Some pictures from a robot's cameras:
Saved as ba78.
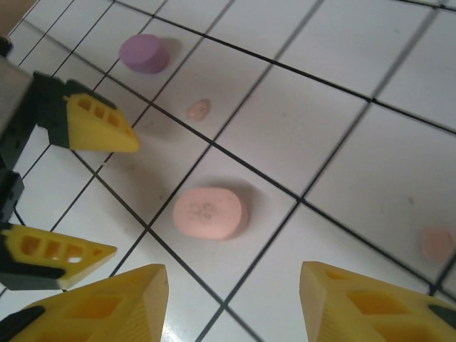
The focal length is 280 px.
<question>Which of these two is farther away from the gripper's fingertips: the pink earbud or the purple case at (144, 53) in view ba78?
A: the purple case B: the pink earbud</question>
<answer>A</answer>
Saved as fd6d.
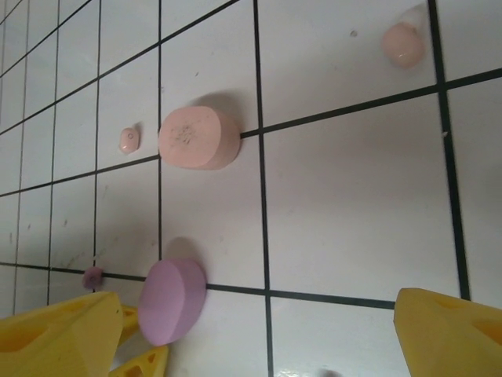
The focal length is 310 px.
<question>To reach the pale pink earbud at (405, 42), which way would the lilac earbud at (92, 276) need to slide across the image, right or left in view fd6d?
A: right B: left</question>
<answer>A</answer>
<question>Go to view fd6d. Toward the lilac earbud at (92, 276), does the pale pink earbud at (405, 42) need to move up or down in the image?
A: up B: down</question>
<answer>B</answer>
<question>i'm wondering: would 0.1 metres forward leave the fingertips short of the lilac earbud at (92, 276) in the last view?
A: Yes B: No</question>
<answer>A</answer>
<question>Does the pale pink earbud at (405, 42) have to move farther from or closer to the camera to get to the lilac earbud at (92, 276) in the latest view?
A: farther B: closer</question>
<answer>A</answer>
